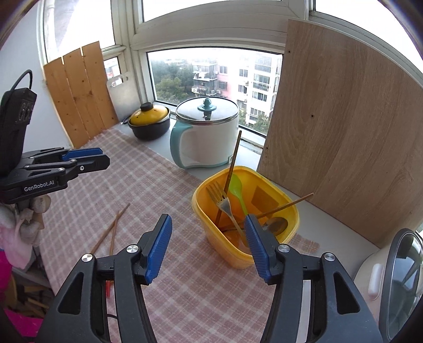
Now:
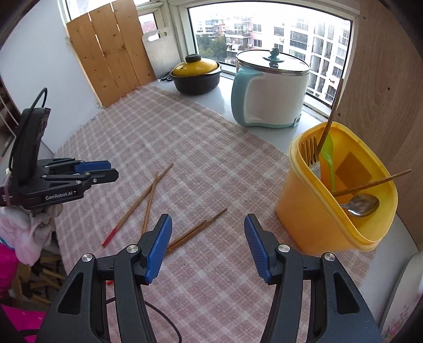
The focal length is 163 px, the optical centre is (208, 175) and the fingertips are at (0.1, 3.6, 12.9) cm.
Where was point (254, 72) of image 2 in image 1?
[186, 125]
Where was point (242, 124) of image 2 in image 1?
[182, 167]
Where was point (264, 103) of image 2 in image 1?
[198, 149]
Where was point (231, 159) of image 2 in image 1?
[173, 197]
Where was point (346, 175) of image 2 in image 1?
[259, 203]
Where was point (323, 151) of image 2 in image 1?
[231, 189]
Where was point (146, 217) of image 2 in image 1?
[112, 245]
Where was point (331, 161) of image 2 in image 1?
[240, 195]
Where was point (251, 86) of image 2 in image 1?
[183, 138]
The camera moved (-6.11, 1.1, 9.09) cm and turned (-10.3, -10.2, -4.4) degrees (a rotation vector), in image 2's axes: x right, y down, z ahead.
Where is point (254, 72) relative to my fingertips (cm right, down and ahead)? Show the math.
Same point in image 1: (186, 125)
Lens distortion: too large to triangulate
Depth ≈ 24.3 cm
Right of the camera ≈ 8.3 cm
Down from the camera ≈ -18.7 cm
Offset = (right, down, depth) − fingertips = (8.3, -18.7, 24.3) − (0.1, 3.6, 12.9) = (8.2, -22.3, 11.4) cm
Between the fingers? no
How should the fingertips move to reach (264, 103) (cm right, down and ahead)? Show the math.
Same point in image 1: (198, 149)
Lens distortion: too large to triangulate
Depth ≈ 29.4 cm
Right of the camera ≈ 11.3 cm
Down from the camera ≈ -14.6 cm
Offset = (right, down, depth) − fingertips = (11.3, -14.6, 29.4) − (0.1, 3.6, 12.9) = (11.2, -18.2, 16.5) cm
Between the fingers? no
